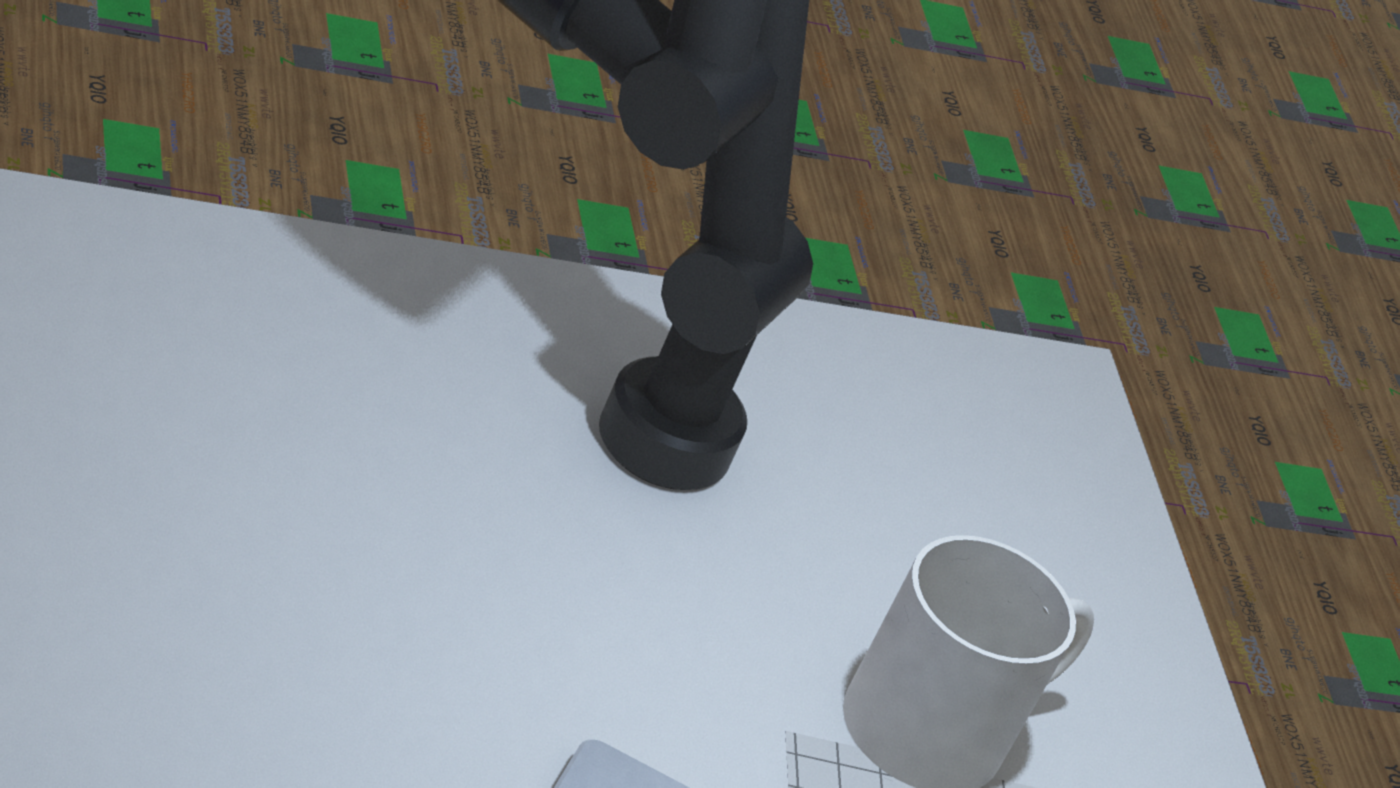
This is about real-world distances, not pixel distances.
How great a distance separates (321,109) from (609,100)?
31.5cm

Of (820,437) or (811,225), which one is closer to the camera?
(820,437)

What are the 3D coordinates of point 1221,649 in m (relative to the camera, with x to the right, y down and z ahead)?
(0.466, 0.228, 3.190)

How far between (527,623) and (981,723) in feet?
0.753

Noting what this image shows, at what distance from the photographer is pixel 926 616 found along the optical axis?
172.7cm

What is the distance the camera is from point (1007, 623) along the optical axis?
1.805 meters

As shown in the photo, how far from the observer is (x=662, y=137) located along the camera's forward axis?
1726mm

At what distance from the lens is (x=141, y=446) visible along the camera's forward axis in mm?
1773

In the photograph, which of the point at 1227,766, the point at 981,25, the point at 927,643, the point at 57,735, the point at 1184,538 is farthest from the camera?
the point at 981,25

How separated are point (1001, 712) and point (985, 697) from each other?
0.016 m

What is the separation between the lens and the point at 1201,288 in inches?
142.17

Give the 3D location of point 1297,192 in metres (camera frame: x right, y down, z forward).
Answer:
(0.638, -0.215, 3.810)

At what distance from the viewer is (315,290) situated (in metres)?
1.908

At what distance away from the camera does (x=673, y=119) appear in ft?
5.637

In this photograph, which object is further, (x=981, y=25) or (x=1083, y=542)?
(x=981, y=25)

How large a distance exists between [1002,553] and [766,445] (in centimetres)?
19.8

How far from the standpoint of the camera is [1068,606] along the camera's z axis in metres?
1.766

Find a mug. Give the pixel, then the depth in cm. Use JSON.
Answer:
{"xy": [953, 686], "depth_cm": 173.3}
